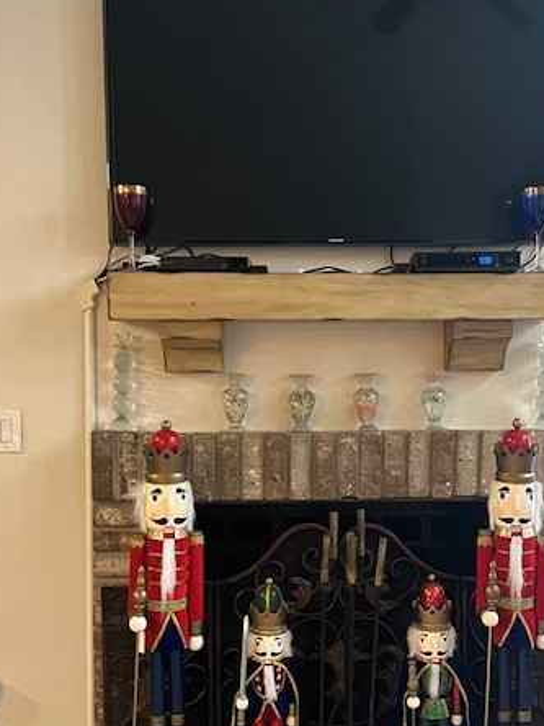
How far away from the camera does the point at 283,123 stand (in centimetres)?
243

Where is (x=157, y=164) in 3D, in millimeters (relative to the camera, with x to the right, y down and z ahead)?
(-298, -520, 2440)

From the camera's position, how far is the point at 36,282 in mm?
2508

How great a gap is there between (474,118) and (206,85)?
72cm

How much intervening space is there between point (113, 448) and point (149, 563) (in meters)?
0.36

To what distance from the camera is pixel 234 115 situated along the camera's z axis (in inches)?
95.9

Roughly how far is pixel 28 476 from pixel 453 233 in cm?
134

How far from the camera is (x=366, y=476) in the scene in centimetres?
240

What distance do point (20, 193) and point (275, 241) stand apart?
701 millimetres

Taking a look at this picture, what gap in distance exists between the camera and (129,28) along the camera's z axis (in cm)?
245

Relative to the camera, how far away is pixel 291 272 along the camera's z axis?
241 centimetres

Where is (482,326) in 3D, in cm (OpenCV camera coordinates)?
(55, -9, 233)

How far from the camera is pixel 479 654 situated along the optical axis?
2.44 meters

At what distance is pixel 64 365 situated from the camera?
2506mm

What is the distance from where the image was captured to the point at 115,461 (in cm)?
242

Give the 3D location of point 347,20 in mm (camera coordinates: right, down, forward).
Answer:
(202, -902, 2439)

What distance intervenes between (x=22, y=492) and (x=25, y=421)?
0.20 m

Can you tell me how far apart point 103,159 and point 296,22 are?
0.63 metres
